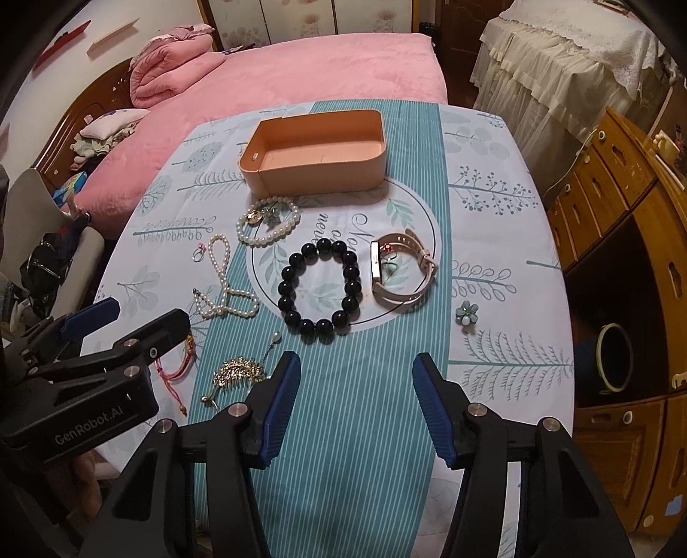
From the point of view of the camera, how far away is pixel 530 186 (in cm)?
28.6

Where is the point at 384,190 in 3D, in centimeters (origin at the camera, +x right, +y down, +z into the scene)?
(3.5, -12.4, 29.2)

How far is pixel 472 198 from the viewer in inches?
10.98

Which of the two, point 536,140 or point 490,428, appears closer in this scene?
point 490,428

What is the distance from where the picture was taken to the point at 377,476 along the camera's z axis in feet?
0.584

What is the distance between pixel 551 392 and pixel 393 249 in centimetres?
21.5

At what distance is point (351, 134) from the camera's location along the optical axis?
333 millimetres

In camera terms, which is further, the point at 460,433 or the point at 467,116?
the point at 467,116

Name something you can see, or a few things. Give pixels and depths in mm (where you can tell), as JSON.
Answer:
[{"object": "watch", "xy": [402, 273], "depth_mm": 248}, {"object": "black bead bracelet", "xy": [319, 292]}, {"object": "small flower brooch", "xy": [467, 311], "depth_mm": 215}]

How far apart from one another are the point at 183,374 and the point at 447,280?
28.3cm

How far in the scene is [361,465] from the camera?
183mm

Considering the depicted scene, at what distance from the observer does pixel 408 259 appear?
0.829 feet

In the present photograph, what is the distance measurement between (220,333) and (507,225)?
1.098 ft

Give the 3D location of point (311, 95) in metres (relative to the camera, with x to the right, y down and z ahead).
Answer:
(-0.139, -0.643, 0.659)

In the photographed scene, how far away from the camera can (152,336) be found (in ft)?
0.331

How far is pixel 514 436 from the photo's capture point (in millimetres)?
65

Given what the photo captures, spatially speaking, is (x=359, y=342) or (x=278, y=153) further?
(x=278, y=153)

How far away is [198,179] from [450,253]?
39.1 cm
